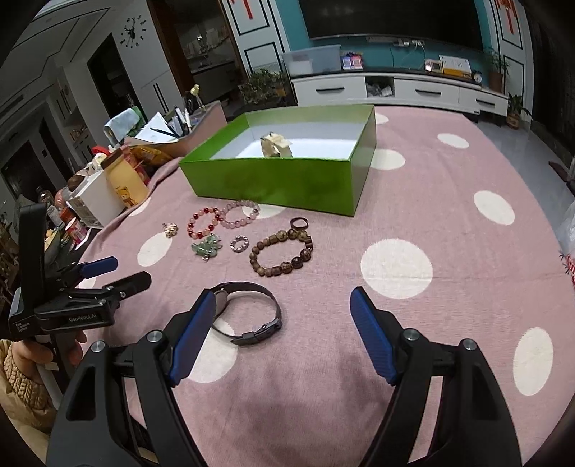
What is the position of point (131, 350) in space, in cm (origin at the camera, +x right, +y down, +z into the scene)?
(-6.2, 4.8, 6.5)

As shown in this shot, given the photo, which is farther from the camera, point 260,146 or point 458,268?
point 260,146

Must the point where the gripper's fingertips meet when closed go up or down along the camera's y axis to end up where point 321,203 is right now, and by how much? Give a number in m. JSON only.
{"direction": "up", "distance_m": 0.072}

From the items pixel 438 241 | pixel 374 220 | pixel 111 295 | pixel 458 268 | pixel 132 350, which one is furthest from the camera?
pixel 374 220

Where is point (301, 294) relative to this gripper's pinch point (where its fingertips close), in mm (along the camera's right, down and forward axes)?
(15, 20, 71)

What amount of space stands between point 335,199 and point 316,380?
7.22 inches

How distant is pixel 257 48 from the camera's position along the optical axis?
1.57 m

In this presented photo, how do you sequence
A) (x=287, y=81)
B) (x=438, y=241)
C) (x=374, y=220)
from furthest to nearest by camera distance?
(x=287, y=81) > (x=374, y=220) > (x=438, y=241)

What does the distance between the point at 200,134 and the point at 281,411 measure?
0.60 m

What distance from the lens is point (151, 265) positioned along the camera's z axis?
28.0 centimetres

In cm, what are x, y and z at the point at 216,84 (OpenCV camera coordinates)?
(-107.5, -235.7, 280.4)

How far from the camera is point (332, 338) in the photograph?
16.3cm

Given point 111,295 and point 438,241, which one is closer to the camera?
point 111,295

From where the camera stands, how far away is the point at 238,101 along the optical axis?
10.539 ft

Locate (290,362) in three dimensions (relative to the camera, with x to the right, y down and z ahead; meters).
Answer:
(0.005, 0.105, 0.158)

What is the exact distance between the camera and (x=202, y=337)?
94 mm

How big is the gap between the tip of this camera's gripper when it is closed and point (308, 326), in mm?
67

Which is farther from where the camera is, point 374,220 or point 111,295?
point 374,220

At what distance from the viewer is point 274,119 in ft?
1.36

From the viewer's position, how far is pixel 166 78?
76.22 inches

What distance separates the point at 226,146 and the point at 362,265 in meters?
0.35

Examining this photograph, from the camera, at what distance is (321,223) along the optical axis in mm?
255

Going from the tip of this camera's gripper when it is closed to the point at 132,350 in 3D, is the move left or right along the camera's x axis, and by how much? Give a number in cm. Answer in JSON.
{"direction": "left", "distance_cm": 5.9}

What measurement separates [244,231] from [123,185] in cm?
34.9

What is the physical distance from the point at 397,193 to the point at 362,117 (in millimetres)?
168

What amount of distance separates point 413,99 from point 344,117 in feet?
5.38

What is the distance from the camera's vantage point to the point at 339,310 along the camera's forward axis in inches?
7.04
